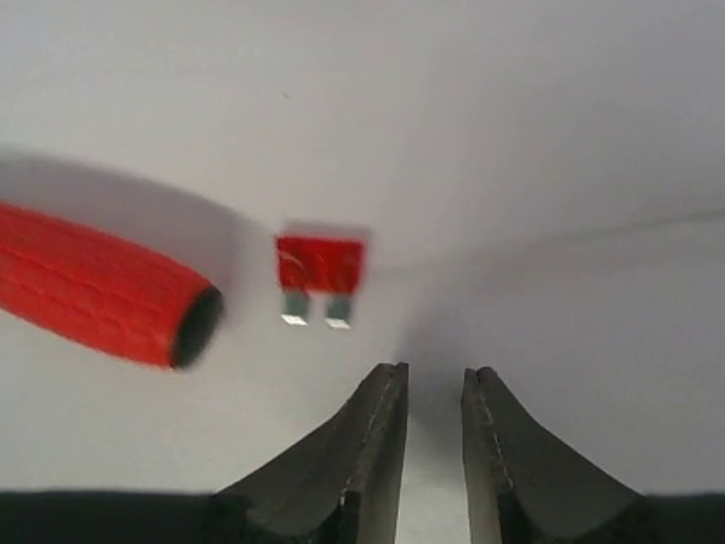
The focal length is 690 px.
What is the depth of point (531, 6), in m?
0.15
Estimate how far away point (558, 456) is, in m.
0.09
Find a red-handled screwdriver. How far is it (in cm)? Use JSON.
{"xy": [84, 284], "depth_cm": 13.2}
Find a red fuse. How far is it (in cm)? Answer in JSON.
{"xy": [315, 266], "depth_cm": 15.0}
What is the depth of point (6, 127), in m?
0.15
